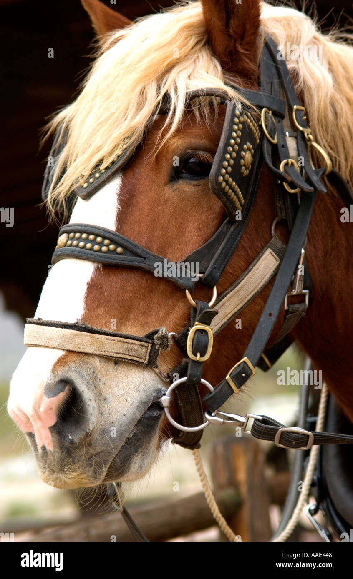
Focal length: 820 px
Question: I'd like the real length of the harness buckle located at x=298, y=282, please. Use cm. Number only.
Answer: 9.2

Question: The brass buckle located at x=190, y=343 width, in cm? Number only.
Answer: 3.5

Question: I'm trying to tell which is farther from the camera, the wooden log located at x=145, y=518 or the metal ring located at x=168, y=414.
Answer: wooden log

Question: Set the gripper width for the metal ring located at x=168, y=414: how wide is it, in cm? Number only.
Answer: 7.4

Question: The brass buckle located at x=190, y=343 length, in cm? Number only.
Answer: 5.1

